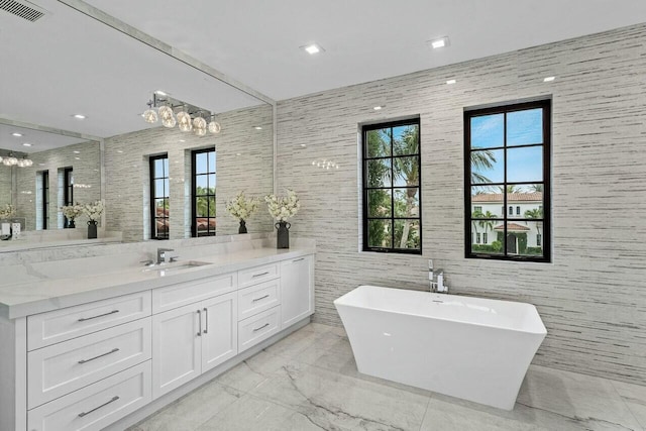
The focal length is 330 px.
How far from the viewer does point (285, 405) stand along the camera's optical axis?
2.24 meters

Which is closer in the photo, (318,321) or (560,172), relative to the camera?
(560,172)

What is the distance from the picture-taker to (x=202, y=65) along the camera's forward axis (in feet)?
9.98

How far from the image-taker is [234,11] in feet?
7.46

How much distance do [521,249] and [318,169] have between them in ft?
7.24

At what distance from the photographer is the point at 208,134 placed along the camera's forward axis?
3.31m

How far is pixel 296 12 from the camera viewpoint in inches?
90.4

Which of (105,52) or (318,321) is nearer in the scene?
(105,52)

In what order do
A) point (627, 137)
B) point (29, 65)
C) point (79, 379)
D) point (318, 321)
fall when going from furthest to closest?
point (318, 321), point (627, 137), point (29, 65), point (79, 379)

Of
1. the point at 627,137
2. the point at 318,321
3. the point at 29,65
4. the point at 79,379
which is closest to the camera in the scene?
the point at 79,379

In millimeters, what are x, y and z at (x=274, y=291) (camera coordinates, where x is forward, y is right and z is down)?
(3207, -480, 742)

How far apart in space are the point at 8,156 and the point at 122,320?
124 cm

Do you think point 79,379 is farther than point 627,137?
No

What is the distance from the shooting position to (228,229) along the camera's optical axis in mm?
3572

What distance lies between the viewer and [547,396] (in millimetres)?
2334

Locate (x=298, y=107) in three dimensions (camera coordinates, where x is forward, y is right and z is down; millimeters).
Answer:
(3918, -296, -1293)

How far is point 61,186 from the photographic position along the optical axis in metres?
2.26

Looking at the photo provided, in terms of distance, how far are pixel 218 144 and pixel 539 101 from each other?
3.05 metres

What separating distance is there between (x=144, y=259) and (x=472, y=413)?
268 cm

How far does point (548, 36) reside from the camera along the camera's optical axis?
2600mm

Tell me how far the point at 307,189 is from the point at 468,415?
8.64 feet

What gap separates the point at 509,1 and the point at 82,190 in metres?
3.24

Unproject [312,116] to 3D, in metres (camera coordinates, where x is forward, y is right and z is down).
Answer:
(3.82, -0.12, -1.16)
